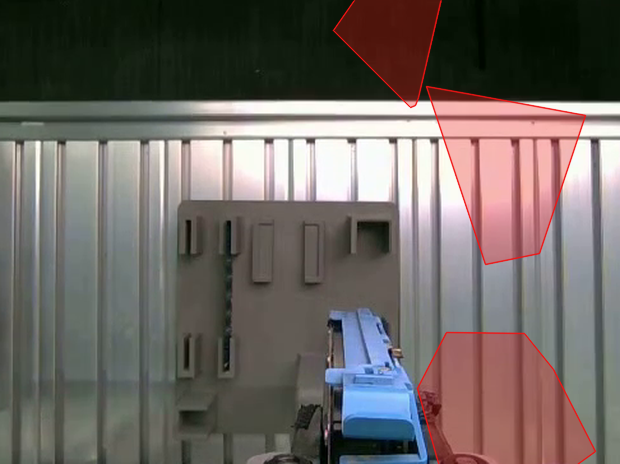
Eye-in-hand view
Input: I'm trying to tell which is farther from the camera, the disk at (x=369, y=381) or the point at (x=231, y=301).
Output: point at (x=231, y=301)
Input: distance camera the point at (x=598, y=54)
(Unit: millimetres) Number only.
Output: 1257
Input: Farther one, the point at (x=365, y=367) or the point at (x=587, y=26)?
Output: point at (x=587, y=26)
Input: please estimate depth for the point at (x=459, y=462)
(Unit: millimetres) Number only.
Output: 110
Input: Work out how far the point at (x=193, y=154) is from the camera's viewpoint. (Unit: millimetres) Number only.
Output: 484
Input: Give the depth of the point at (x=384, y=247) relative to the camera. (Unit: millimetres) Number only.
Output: 472
